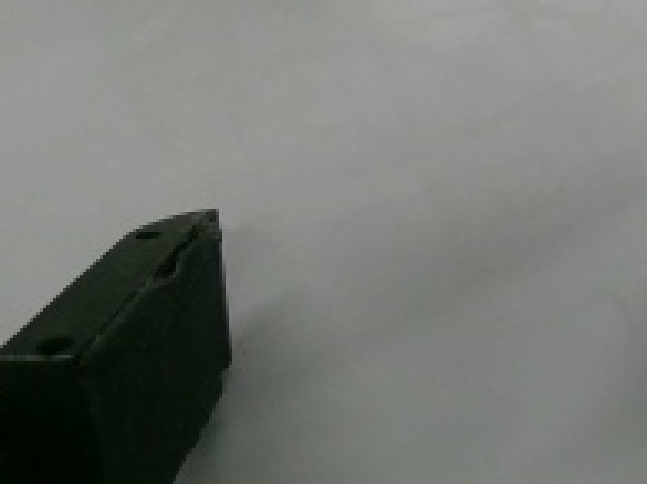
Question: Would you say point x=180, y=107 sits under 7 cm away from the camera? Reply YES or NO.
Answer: NO.

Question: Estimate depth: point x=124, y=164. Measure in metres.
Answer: 0.130

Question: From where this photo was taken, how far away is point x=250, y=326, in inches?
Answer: 4.4

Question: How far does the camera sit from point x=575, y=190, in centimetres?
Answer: 11.5

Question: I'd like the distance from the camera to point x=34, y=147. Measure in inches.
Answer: 5.3

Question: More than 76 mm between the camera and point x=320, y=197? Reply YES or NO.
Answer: YES.

